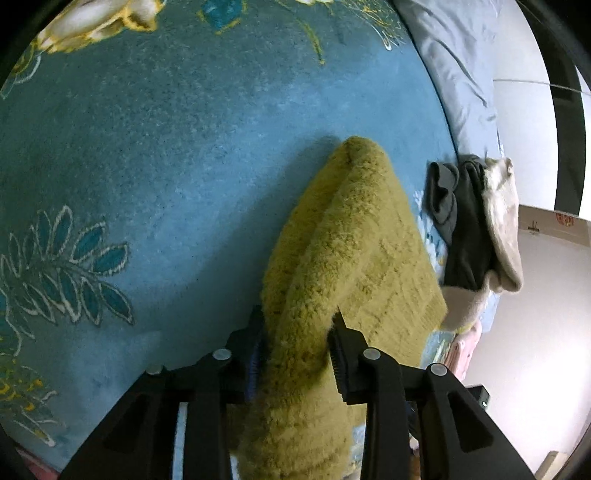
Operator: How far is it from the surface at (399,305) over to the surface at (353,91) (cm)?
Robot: 19.9 cm
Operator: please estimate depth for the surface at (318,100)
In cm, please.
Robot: 15.4 cm
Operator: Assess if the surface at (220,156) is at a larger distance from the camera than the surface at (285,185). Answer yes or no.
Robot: no
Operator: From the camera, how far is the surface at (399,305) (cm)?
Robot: 16.9 cm
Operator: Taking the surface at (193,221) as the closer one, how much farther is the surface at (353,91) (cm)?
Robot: 5.4 cm
